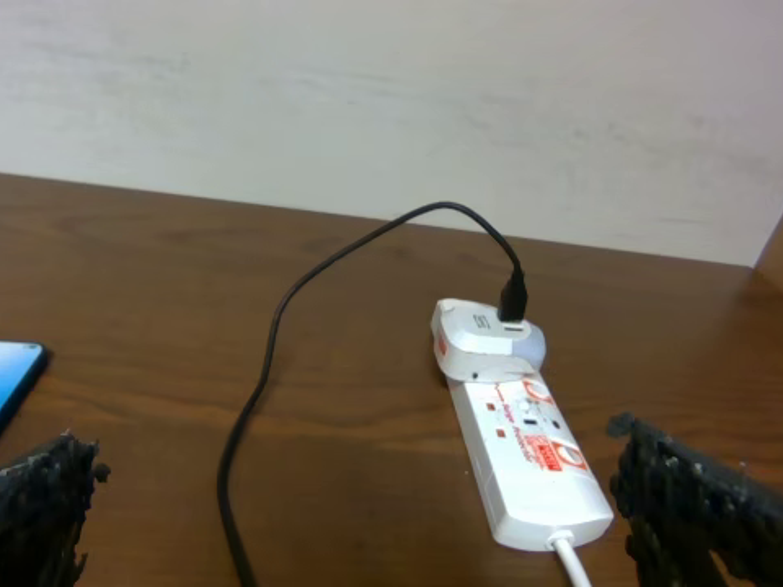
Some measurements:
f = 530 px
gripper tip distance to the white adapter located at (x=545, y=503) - 21 cm
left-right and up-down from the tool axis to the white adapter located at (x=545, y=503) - right by 10 cm, down by 13 cm
